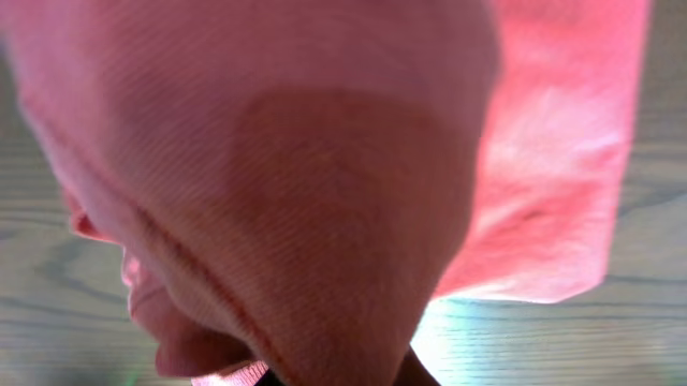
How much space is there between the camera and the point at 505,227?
0.200m

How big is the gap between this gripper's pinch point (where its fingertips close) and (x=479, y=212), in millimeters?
130

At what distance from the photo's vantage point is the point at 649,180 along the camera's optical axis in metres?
0.188

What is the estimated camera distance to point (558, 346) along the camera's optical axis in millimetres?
239

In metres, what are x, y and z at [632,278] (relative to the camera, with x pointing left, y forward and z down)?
(-0.177, 0.213, 0.052)

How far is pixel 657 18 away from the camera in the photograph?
0.517 ft

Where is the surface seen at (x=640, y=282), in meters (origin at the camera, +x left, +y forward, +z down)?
(-0.182, 0.214, 0.055)

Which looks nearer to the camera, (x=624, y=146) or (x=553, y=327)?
(x=624, y=146)

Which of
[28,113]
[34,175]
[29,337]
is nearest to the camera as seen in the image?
[28,113]

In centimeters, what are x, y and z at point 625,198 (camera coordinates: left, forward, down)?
(-15.6, 19.3, 0.3)

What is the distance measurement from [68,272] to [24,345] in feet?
0.315

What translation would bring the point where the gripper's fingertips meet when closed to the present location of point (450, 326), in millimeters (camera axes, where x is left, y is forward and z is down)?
(-72, 143, 57)

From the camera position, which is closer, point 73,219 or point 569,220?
point 569,220

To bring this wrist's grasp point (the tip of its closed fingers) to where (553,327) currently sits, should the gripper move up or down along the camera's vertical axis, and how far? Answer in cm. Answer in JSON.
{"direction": "down", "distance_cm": 5.7}

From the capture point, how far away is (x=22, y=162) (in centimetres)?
21.1

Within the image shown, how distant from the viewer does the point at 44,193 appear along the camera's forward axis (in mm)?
219

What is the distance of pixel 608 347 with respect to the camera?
0.775ft

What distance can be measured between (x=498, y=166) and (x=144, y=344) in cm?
28.3

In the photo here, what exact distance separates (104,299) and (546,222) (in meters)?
0.302

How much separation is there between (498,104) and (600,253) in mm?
114

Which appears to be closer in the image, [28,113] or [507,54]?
[507,54]

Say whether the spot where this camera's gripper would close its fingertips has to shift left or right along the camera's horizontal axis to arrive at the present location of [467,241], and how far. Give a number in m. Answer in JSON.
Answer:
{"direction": "right", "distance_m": 0.072}

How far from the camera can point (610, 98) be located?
0.172 meters

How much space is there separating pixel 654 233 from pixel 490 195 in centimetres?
10.1

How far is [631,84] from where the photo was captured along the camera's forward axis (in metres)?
0.169

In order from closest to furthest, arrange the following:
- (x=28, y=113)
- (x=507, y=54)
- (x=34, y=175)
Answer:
1. (x=507, y=54)
2. (x=28, y=113)
3. (x=34, y=175)

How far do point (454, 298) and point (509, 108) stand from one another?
0.124 m
